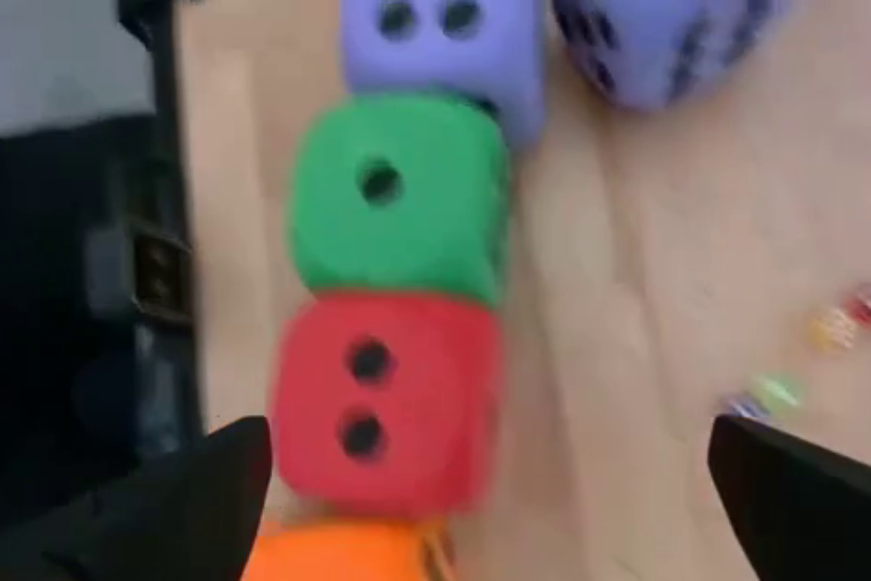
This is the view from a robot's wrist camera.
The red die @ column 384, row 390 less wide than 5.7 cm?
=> Nope.
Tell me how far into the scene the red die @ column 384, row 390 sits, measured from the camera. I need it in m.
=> 0.203 m or so.
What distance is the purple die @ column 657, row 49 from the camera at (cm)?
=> About 22.2 cm.
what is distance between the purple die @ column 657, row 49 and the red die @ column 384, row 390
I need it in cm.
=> About 16.2 cm.
